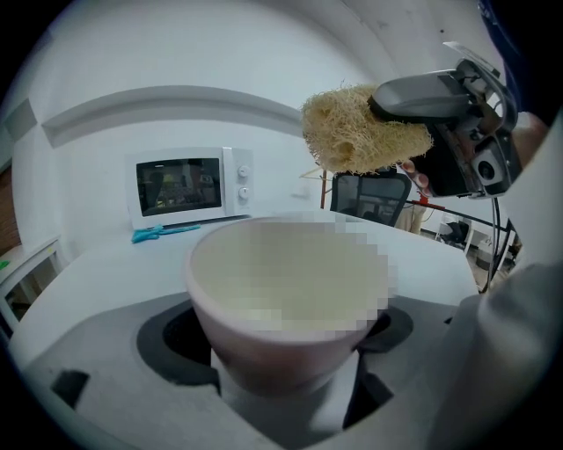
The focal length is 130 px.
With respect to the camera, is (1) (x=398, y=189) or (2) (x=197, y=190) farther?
(1) (x=398, y=189)

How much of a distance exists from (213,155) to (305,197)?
0.98 meters

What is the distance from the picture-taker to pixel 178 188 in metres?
0.34

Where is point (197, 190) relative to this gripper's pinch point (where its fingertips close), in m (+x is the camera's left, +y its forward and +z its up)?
(0.272, 0.264, 0.156)

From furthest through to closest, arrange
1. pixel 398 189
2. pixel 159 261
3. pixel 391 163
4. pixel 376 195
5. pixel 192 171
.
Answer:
pixel 376 195 > pixel 398 189 > pixel 192 171 > pixel 159 261 > pixel 391 163

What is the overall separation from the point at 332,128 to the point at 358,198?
0.83 m

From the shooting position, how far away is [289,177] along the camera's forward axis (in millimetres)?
1082

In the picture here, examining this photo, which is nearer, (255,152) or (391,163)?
(391,163)

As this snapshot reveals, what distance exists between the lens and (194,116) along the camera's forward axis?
61.3cm

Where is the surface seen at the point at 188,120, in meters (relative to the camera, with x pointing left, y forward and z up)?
(0.575, 0.603, 0.635)

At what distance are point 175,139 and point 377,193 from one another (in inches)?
48.99

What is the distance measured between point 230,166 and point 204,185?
4.03 inches

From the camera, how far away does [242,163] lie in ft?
1.38

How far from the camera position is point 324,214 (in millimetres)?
588

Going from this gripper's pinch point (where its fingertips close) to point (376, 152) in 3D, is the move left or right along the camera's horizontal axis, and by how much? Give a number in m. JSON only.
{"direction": "right", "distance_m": 0.044}

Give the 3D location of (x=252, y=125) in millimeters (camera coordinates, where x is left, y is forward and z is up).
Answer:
(208, 813, 697)

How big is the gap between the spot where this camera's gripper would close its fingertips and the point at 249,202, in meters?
0.41

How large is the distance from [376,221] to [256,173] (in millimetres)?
844

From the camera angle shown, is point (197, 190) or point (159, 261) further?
point (197, 190)

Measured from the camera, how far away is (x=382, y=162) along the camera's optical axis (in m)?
0.06

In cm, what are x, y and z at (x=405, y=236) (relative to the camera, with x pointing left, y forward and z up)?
(-38.6, 32.5, -4.5)

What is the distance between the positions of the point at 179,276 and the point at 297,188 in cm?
110.5

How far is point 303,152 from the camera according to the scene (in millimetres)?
1094

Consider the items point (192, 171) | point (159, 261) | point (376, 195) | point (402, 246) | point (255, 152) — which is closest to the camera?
point (159, 261)

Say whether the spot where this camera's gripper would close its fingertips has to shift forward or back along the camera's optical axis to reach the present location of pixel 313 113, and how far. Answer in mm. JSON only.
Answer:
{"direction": "back", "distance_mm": 41}

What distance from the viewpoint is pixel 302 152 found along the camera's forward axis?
3.569 ft

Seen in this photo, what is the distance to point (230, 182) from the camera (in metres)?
0.41
